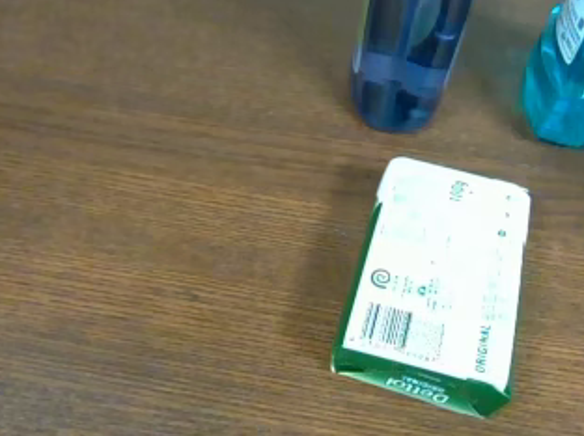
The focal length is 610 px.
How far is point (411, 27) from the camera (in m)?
0.237
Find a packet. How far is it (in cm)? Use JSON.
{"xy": [435, 284], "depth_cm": 20.2}
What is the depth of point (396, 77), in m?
0.254
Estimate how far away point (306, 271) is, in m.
0.233
